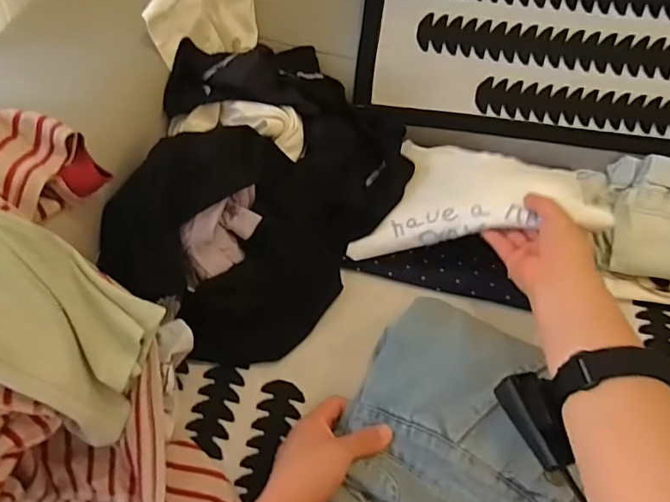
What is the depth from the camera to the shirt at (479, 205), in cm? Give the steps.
Edges: (346, 248), (614, 217)
Physical size across the view ≈ 29.7 cm
Apparent size = √((614 − 346)² + (248 − 217)²) = 270 px
Focal length ≈ 500 px
Depth = focal length × physical size / apparent size = 500 × 29.7 / 270 = 55.0 cm
